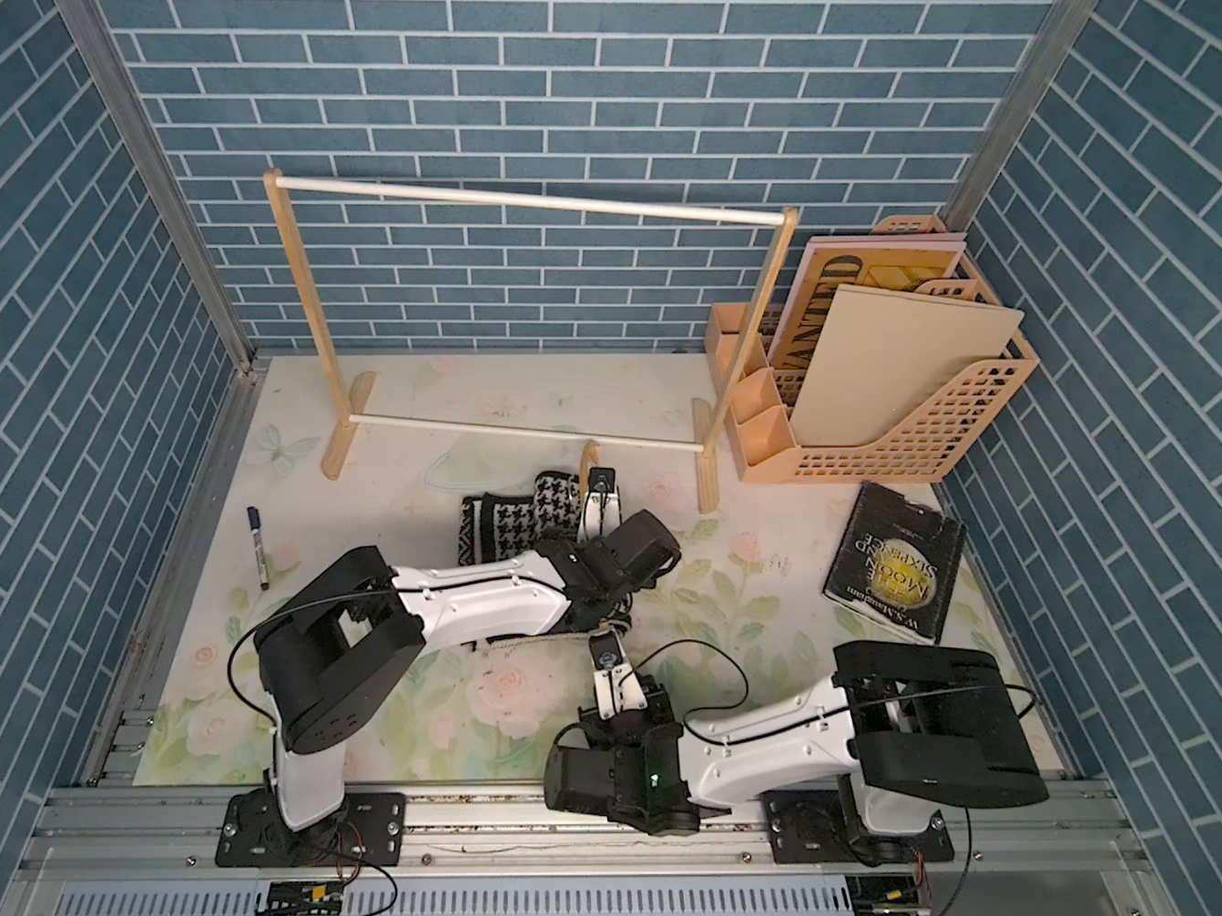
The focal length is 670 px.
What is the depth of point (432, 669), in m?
0.869
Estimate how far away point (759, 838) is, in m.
0.756
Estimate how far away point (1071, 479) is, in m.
0.833
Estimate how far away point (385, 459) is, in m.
1.085
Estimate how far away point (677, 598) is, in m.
0.937
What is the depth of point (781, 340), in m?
1.073
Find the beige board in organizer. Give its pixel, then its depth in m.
(885, 346), 0.928 m
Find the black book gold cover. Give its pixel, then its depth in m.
(896, 559), 0.957 m
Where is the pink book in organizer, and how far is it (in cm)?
(828, 263), 96.9 cm
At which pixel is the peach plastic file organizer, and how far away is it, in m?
(888, 370), 0.954 m
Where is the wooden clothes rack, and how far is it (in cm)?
(352, 404), 112.0 cm
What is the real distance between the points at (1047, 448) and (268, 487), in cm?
110.6
